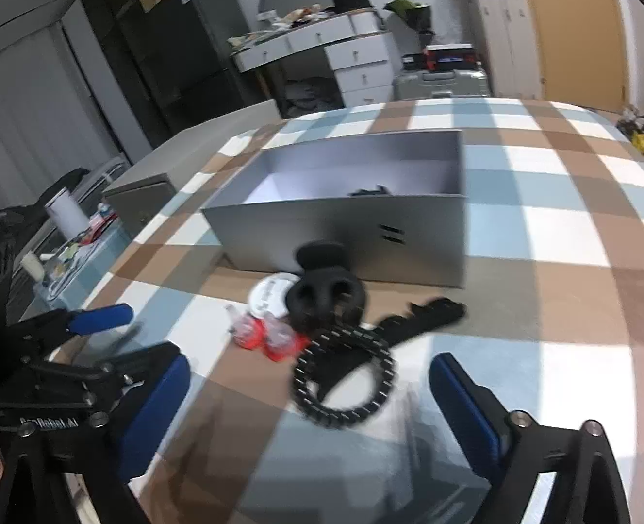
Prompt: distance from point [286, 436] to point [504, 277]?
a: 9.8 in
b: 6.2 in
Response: b

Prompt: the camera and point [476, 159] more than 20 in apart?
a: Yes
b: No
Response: b

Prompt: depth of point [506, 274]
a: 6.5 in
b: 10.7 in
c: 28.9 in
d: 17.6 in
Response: a

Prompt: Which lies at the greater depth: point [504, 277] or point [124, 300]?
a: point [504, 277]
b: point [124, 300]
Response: b

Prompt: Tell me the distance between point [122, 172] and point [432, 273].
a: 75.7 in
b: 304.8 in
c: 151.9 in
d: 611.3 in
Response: a

